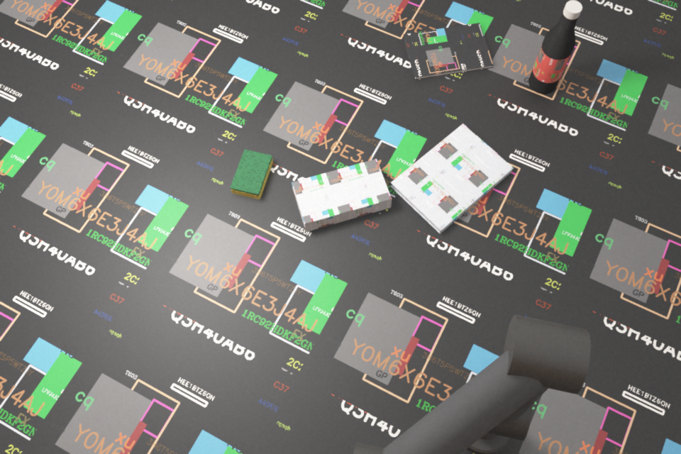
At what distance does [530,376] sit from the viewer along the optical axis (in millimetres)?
789

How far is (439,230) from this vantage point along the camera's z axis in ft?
4.397

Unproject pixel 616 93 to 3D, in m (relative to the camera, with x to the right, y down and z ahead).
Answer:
(0.582, -0.281, 1.470)

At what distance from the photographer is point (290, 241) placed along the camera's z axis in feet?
4.408

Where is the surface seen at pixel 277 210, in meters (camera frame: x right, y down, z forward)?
(-0.123, -0.033, 1.371)

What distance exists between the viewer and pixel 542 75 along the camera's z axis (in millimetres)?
1422

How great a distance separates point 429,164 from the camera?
4.557 feet

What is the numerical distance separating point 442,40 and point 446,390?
0.757m

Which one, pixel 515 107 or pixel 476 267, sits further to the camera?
pixel 515 107

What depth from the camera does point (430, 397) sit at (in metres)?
1.217

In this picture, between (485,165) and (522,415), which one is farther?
(485,165)

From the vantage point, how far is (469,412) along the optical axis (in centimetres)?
80.4

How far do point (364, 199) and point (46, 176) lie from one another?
2.123ft

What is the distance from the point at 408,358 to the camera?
1.246 meters

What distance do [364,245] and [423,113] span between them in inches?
12.76

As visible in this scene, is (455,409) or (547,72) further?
(547,72)

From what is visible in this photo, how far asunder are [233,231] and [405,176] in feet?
1.163

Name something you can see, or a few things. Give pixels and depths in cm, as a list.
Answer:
- book [451, 178]: 137.5 cm
- sponge [252, 174]: 137.8 cm
